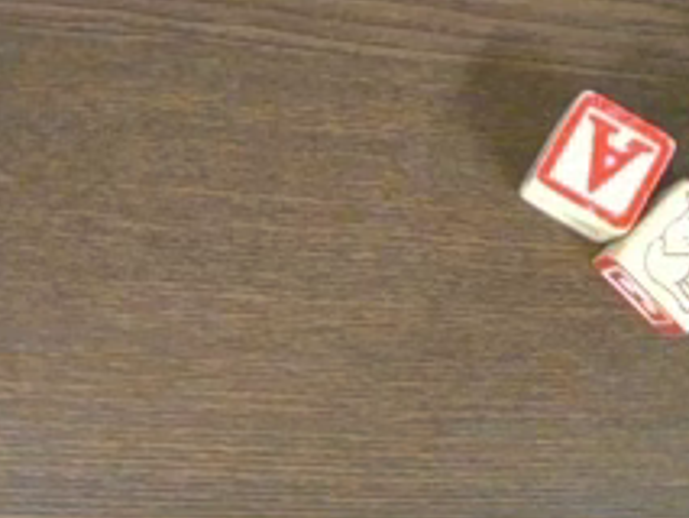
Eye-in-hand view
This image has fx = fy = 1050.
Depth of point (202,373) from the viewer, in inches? 12.2in from the camera.
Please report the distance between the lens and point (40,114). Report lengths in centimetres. I'd estimate 31.9cm.
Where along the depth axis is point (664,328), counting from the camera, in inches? 11.6in.
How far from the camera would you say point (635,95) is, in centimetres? 31.4cm or so.
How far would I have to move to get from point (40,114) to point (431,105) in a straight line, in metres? They're about 0.116m apart.
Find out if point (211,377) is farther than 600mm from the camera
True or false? False
